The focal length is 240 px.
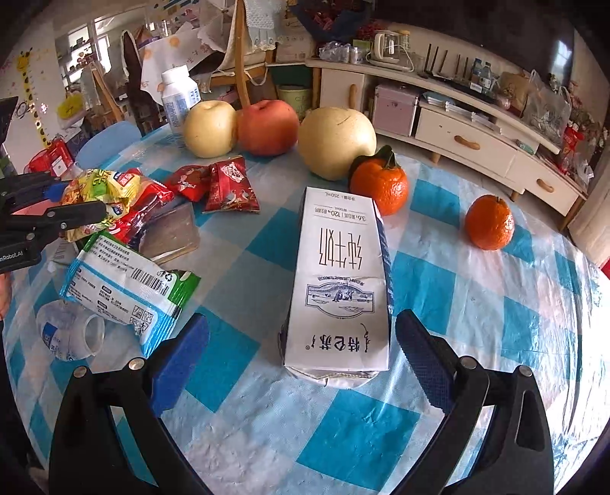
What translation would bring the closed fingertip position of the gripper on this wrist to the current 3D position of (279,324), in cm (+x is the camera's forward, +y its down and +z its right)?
(1.7, 1.3, -1.5)

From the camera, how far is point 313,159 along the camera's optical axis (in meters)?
0.217

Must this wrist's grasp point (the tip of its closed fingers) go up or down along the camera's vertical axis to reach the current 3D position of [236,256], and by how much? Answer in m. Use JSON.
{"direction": "up", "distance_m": 0.031}

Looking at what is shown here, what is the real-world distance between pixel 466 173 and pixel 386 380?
4.360 ft

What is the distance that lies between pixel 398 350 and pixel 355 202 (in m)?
0.108

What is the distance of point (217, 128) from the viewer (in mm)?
241

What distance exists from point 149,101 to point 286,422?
171.0 cm

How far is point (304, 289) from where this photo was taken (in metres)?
0.121

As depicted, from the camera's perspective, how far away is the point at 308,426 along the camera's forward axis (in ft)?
0.343

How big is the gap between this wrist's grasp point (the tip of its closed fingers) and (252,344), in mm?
41

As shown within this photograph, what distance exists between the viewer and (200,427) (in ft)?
0.332

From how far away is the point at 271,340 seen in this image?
0.139 meters

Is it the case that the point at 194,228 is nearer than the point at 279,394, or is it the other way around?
the point at 279,394

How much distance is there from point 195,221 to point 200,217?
17 mm

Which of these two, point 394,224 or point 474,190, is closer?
point 394,224

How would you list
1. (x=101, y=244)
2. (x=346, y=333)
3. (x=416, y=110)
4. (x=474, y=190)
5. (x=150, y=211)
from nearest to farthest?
1. (x=346, y=333)
2. (x=101, y=244)
3. (x=150, y=211)
4. (x=474, y=190)
5. (x=416, y=110)

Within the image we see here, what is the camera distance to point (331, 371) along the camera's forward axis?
3.94 inches

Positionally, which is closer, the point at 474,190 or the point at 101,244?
the point at 101,244

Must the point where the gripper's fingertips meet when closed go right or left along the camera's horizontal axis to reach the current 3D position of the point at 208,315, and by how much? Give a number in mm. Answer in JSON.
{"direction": "left", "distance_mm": 66}

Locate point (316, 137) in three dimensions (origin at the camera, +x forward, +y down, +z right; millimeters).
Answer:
(200, -103, 14)

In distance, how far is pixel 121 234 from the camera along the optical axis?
0.159m

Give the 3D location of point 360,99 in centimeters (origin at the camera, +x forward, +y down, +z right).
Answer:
(100.9, -77.2, 30.5)

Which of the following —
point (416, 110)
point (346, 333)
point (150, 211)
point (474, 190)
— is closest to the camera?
point (346, 333)

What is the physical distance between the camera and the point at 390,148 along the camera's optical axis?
0.175 m

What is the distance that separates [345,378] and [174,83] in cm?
37.2

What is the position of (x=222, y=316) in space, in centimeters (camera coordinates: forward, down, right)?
(15.0, 4.7, -5.4)

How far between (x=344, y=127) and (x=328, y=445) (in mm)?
237
